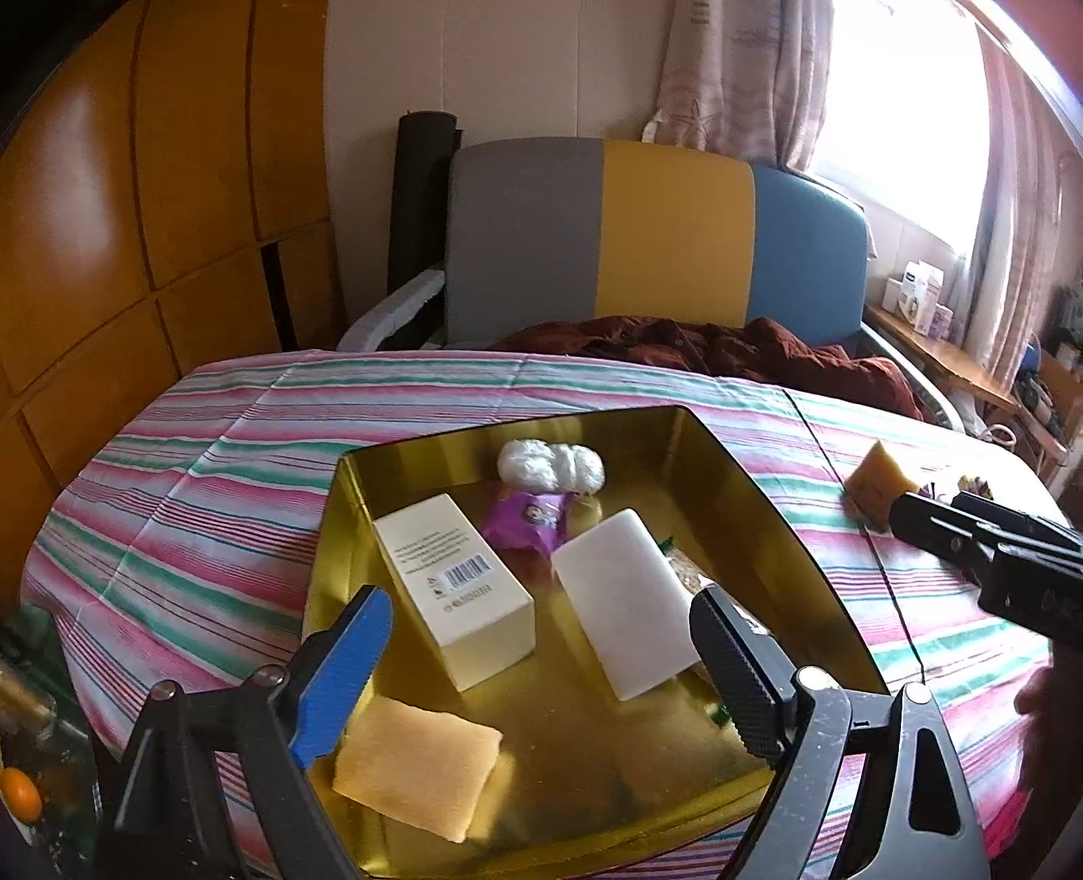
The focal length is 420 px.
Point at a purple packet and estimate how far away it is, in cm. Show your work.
Position in the image: (524, 520)
Edges: (487, 517), (566, 527)
Size in the image = √((566 − 487)² + (527 − 517)²) = 80 px
Actual size ≈ 5.1 cm
Distance from the camera = focal length × actual size / size in the image = 420 × 5.1 / 80 = 26.8 cm
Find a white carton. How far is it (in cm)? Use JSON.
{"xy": [472, 603], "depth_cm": 18.4}
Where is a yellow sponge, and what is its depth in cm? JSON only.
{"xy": [878, 480], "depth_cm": 28.4}
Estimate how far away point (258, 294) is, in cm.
82.2
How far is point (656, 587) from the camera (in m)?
0.196
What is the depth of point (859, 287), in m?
0.782
